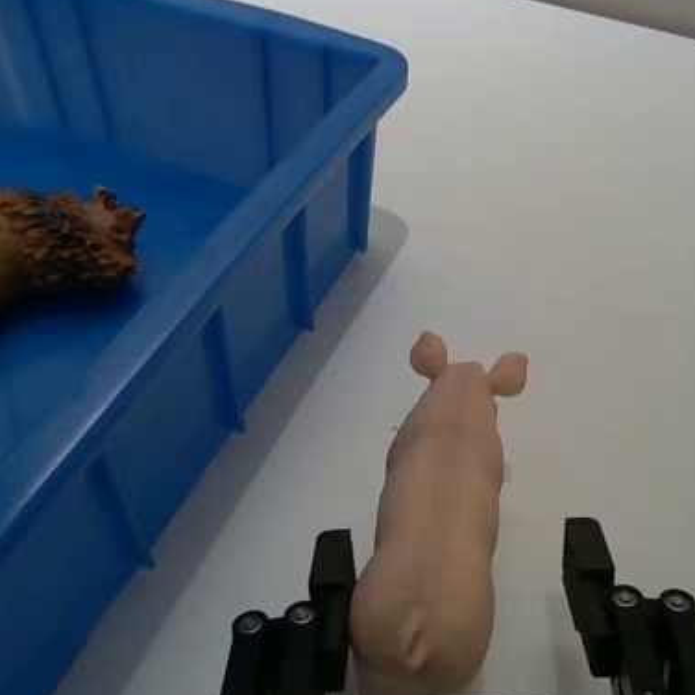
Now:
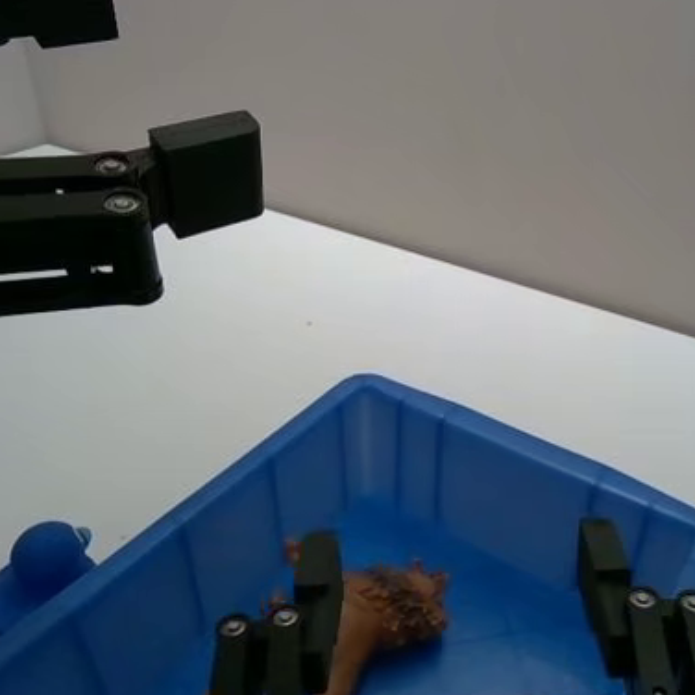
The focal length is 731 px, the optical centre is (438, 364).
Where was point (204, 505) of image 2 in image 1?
out of view
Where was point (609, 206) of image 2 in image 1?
out of view
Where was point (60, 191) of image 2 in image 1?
out of view
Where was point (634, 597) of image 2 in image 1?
on the gripper
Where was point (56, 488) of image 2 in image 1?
out of view
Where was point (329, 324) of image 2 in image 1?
out of view
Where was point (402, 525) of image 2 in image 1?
[72, 150]
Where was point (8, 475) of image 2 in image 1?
out of view
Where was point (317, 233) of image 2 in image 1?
out of view
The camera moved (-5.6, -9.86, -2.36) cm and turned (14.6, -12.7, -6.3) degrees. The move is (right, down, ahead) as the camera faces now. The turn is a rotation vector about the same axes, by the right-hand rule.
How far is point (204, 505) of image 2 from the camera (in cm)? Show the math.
In image 1: out of view, so can't triangulate
Depth ≈ 27.5 cm
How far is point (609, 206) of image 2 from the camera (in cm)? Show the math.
In image 1: out of view, so can't triangulate
Depth ≈ 51.6 cm
